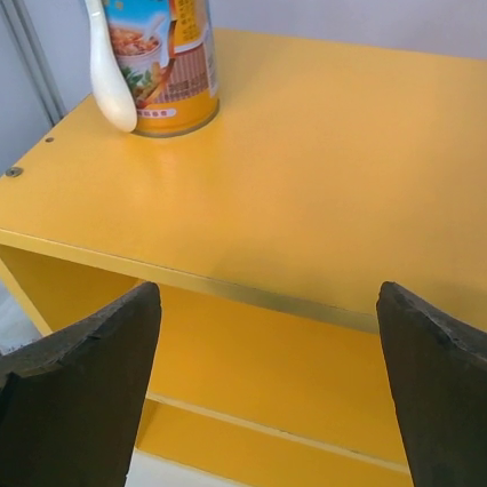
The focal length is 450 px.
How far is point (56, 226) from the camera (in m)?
0.210
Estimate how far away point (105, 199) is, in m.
0.223
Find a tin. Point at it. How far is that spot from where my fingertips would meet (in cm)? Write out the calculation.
Where the fingertips would meet: at (267, 290), depth ≈ 14.9 cm
Tin: at (157, 5), depth ≈ 20.5 cm
Ahead = object depth − fingertip depth = 20.5 − 14.9 = 5.6 cm
Right of the fingertips ≈ -5.2 cm
Down from the fingertips ≈ -12.5 cm
Straight-line distance = √(ahead² + right² + down²) = √(5.6² + (-5.2)² + (-12.5)²) = 14.7 cm
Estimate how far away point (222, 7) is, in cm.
62.5
